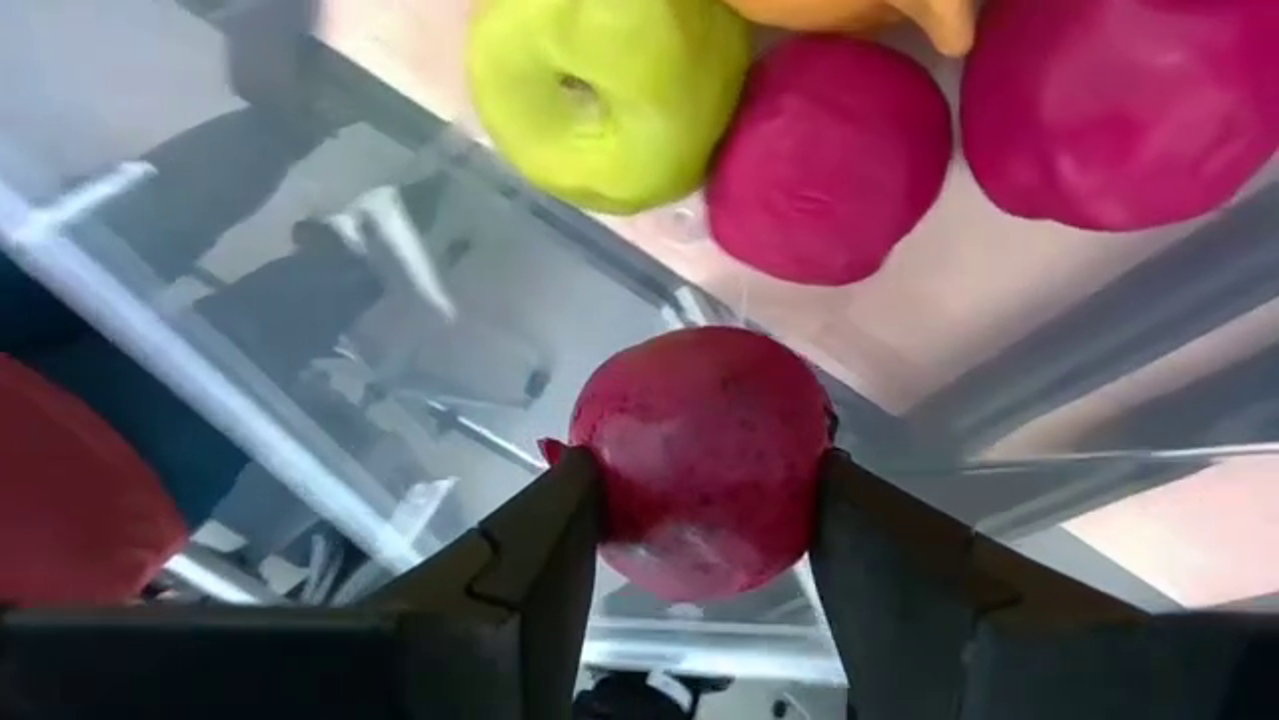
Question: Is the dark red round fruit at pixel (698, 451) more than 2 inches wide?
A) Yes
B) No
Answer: B

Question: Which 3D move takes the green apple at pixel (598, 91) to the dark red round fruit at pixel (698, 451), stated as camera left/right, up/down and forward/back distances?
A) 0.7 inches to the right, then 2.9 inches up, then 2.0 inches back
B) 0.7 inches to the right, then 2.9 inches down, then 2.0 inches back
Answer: B

